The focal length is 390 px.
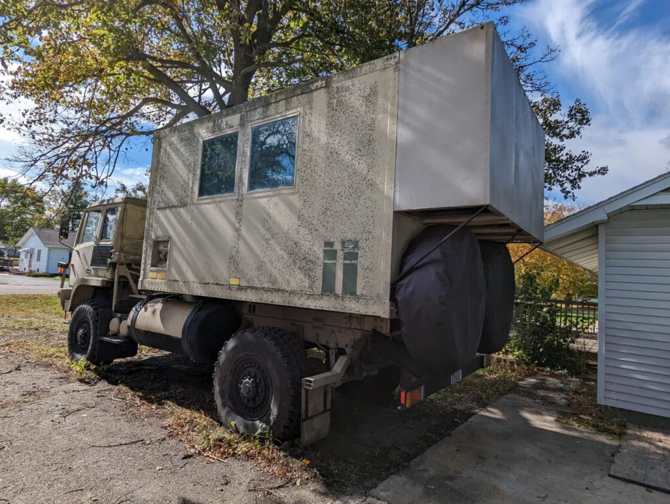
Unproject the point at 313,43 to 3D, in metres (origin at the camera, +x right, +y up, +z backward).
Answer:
(-0.52, 5.11, -9.66)

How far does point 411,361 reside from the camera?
3.80 m

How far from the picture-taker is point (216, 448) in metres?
3.71

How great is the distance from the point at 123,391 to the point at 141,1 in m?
8.44

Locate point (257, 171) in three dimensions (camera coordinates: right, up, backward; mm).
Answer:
(-849, 882, -4324)

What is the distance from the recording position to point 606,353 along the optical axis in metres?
5.54

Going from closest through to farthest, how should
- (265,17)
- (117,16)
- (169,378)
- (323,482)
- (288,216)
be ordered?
1. (323,482)
2. (288,216)
3. (169,378)
4. (117,16)
5. (265,17)

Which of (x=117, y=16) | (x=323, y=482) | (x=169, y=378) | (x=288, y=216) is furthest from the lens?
(x=117, y=16)

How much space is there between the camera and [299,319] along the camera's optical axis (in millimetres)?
4137

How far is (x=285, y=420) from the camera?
11.9 feet

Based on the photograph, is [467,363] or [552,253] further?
[552,253]

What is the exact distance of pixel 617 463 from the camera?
12.7 ft

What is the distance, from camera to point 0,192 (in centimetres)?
941

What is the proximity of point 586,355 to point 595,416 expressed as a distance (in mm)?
3070

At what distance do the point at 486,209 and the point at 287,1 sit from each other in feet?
23.1

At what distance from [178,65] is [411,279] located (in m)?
9.65

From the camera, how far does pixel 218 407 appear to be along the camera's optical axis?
4199 mm

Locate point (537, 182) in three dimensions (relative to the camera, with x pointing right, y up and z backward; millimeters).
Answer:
(2316, 801, -4516)

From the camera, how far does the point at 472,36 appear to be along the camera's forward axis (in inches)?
119

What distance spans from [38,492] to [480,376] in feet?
21.0

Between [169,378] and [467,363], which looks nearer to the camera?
[467,363]

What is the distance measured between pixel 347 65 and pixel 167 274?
6722 millimetres

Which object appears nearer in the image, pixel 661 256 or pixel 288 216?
pixel 288 216
